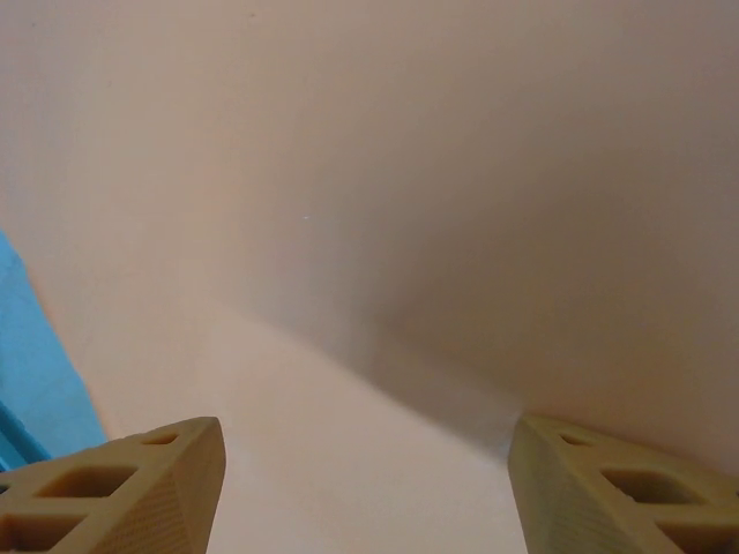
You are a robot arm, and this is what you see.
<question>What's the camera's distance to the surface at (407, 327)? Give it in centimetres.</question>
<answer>10.2 cm</answer>
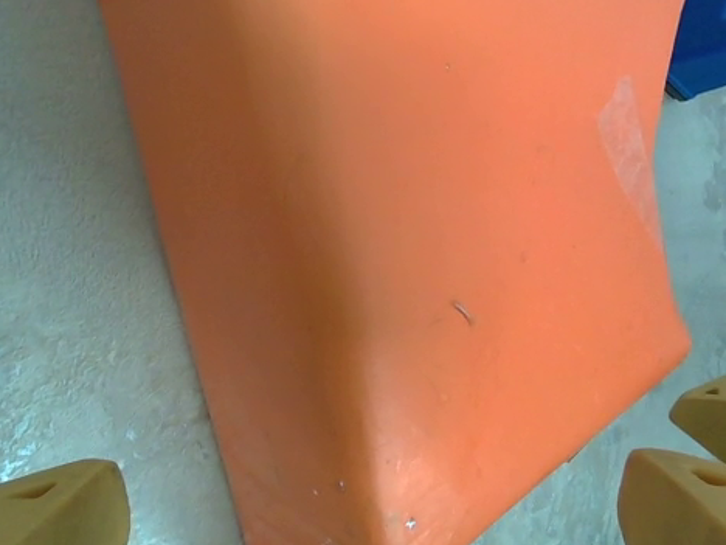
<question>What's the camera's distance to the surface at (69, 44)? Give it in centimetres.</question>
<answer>14.9 cm</answer>
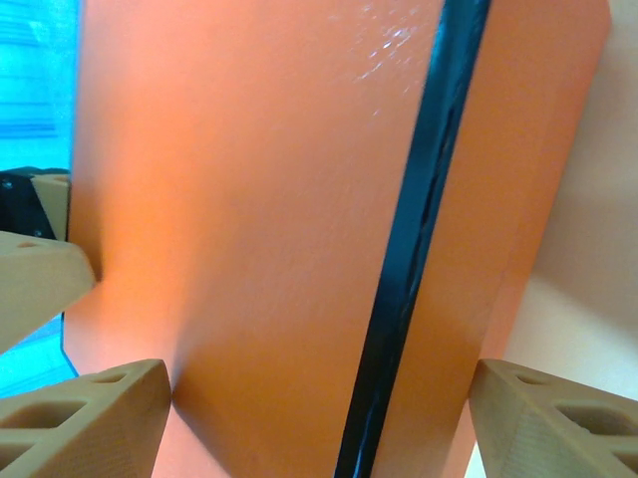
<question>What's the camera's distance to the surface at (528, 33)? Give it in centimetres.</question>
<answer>6.2 cm</answer>
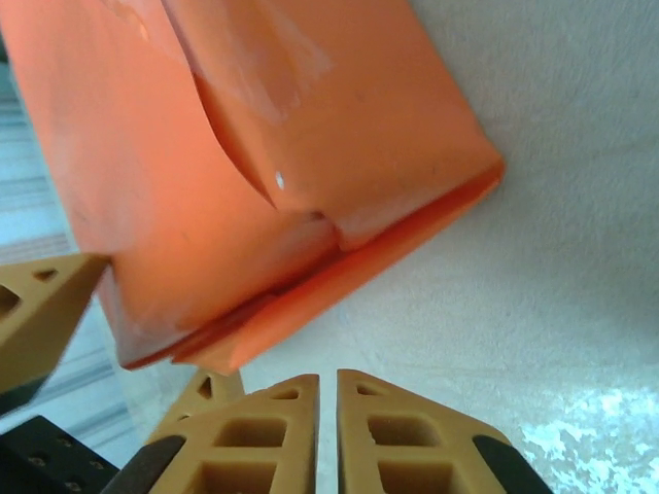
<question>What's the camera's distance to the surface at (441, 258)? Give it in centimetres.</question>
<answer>12.4 cm</answer>
